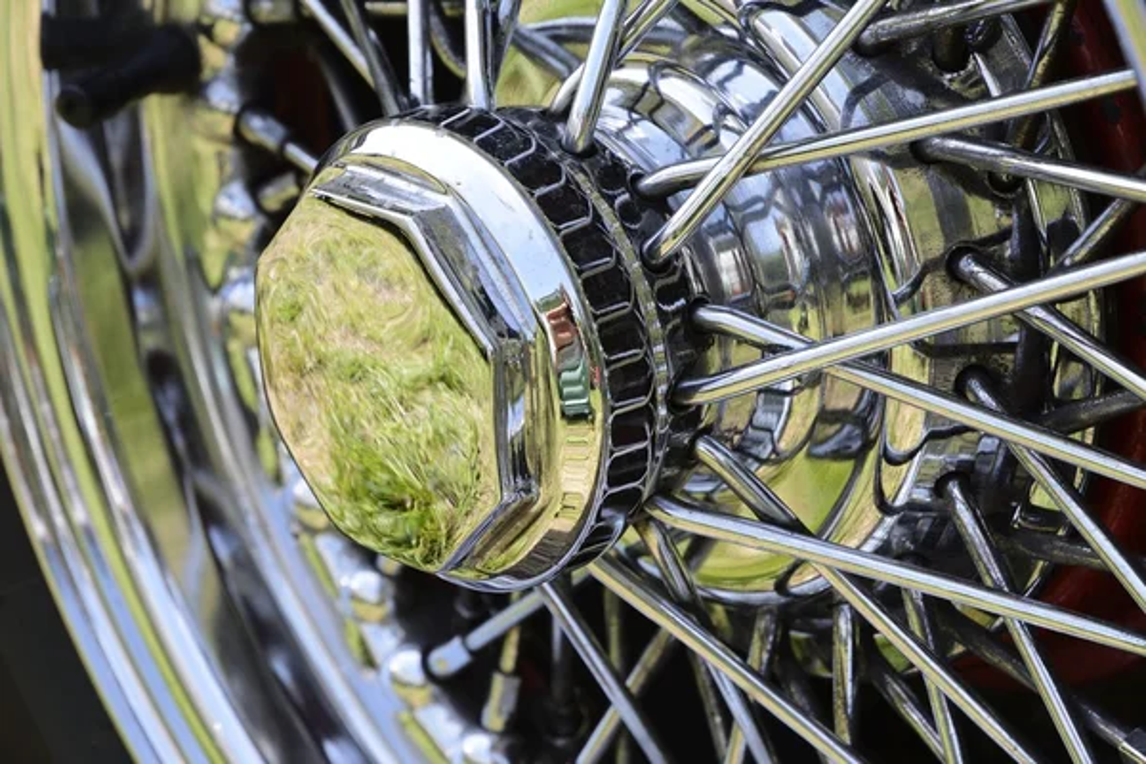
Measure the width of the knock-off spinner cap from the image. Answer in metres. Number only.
0.100

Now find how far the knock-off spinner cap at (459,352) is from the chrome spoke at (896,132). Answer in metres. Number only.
0.099

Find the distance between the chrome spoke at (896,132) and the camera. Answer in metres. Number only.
0.482

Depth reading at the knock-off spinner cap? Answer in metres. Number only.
0.501

